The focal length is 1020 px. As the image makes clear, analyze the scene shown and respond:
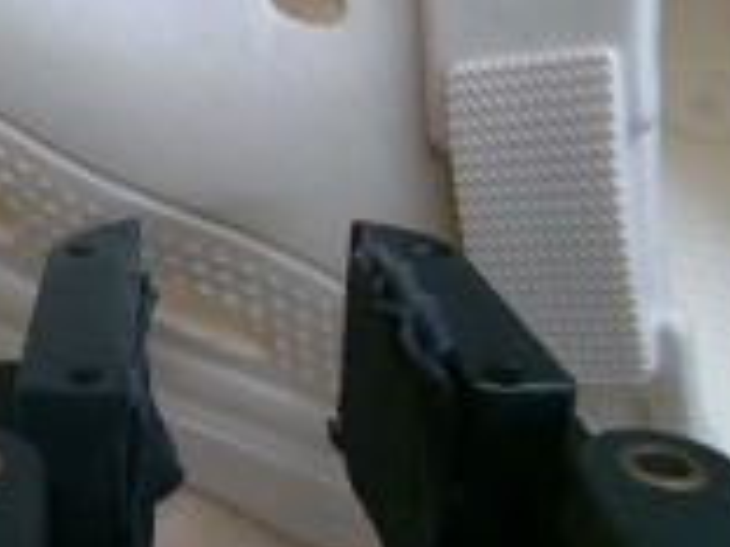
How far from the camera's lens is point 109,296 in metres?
0.09

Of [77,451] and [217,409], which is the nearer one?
[77,451]

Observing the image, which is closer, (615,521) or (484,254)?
(615,521)

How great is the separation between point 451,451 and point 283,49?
2.56 inches

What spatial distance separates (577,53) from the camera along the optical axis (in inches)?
4.77

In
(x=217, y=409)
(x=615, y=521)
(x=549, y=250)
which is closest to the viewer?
(x=615, y=521)

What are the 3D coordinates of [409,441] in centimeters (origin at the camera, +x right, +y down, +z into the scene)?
(0.3, 1.4, 8.8)

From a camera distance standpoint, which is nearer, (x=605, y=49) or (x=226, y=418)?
(x=605, y=49)

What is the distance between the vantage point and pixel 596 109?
122 millimetres

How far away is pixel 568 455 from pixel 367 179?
53mm

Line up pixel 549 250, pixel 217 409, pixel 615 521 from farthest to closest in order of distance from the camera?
pixel 217 409 > pixel 549 250 > pixel 615 521

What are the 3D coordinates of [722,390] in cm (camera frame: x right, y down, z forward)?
(6.0, 2.1, 19.3)

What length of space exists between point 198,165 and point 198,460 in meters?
0.05

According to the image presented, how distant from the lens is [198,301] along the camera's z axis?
0.412ft

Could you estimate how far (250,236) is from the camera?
0.409 feet

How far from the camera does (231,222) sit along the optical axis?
12.5 cm

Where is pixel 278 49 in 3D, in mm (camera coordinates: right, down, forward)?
(-11, -28, 129)

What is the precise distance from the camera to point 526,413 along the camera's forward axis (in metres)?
0.08

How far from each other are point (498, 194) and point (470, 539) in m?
0.05

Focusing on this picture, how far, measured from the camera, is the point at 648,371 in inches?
4.74

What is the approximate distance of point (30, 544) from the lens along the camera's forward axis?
2.43 inches

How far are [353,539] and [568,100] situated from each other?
77mm
